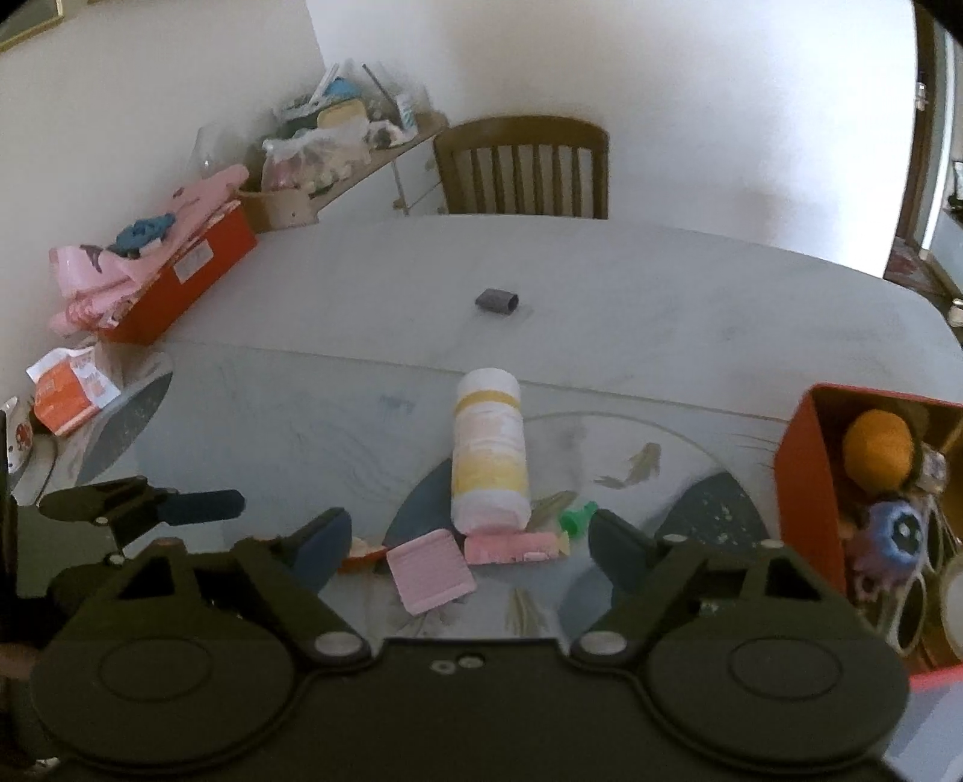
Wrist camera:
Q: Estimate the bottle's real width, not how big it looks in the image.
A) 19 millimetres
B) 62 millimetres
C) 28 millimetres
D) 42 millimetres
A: D
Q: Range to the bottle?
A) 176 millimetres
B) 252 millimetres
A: B
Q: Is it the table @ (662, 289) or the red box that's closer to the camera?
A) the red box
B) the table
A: A
